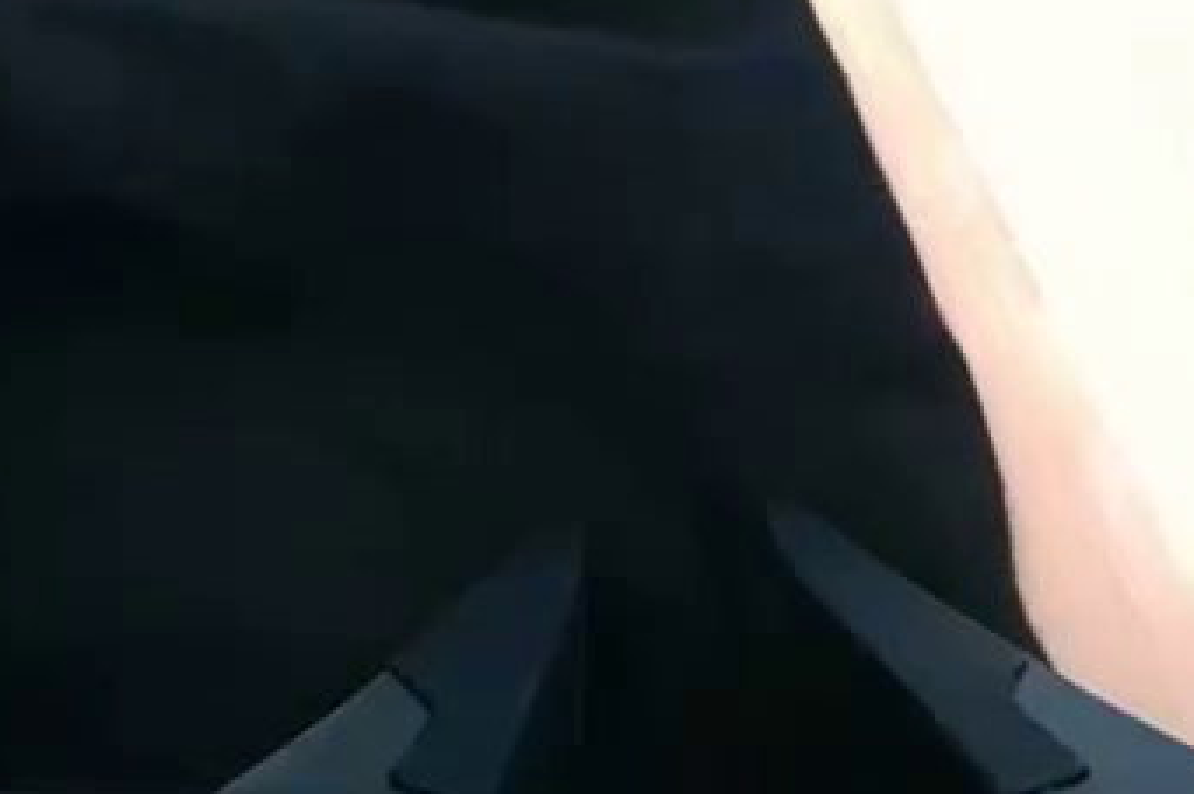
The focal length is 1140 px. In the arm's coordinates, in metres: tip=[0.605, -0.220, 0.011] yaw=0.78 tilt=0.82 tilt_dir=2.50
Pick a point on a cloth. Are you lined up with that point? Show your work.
Cloth: pixel (674, 578)
Where the gripper would land if lowered straight down: (686, 579)
Offset right in the image ≈ -0.001 m
Offset up in the image ≈ 0.000 m
Image right, in the arm's axes = (cos(yaw), sin(yaw)) = (cos(0.78), sin(0.78)) = (0.711, 0.703)
Image up, in the arm's axes = (-sin(yaw), cos(yaw)) = (-0.703, 0.711)
Move = offset right * image right + offset up * image up = -0.001 * (0.711, 0.703) + 0.000 * (-0.703, 0.711) = (-0.001, -0.001) m
Target = tip + move = (0.605, -0.220) + (-0.001, -0.001) = (0.604, -0.221) m
Length of the move = sqrt((-0.001)^2 + (-0.001)^2) = 0.001 m
Lined up (within 0.02 m)? 0.001 < 0.02, so yes
